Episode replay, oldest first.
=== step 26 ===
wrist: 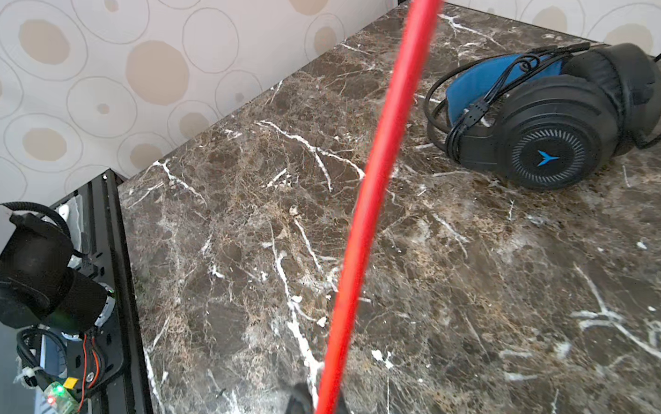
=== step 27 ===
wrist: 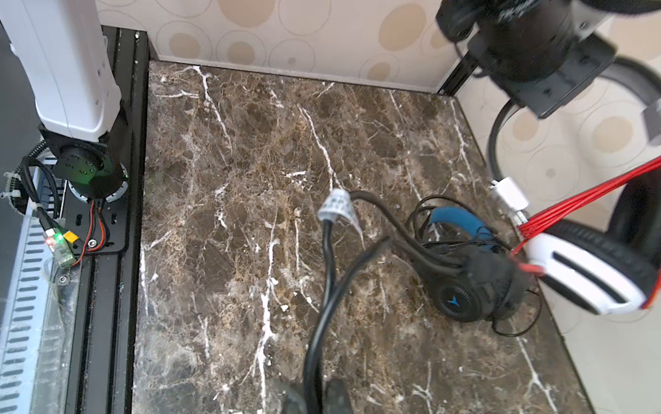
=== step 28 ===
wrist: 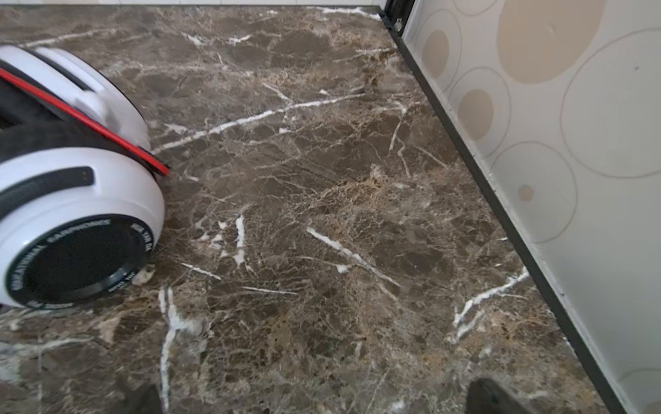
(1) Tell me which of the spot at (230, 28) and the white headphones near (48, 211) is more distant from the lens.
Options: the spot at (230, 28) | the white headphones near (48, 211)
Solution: the spot at (230, 28)
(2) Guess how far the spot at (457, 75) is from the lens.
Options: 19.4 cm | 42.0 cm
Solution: 42.0 cm
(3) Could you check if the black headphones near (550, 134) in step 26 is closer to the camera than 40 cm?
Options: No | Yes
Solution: Yes
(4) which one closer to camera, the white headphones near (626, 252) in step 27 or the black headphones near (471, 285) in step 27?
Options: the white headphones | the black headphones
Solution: the white headphones
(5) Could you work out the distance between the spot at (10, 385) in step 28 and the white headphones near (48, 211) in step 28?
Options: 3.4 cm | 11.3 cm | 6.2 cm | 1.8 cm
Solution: 11.3 cm
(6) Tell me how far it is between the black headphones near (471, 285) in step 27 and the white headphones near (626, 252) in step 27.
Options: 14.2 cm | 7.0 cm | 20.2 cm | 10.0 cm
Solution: 20.2 cm
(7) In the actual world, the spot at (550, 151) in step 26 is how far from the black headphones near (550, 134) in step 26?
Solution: 1.6 cm.
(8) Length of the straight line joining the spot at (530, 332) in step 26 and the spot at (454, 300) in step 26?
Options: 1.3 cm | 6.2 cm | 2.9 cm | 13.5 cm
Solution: 6.2 cm
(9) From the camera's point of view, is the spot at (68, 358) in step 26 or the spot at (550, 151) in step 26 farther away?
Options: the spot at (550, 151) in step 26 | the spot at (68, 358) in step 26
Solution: the spot at (68, 358) in step 26
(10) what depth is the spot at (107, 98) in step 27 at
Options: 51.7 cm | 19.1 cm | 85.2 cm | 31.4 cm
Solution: 31.4 cm
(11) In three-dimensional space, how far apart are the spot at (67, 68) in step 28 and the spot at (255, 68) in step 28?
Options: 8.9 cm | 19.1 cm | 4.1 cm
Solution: 19.1 cm
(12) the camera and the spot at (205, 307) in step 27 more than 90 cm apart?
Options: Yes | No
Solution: No
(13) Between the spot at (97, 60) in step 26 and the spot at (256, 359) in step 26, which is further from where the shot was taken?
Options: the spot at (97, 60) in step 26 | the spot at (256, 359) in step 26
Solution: the spot at (97, 60) in step 26
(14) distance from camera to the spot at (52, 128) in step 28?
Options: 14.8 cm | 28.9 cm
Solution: 14.8 cm
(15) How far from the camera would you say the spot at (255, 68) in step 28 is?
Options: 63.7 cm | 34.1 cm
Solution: 34.1 cm
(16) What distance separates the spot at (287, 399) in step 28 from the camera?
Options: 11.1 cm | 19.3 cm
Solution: 19.3 cm
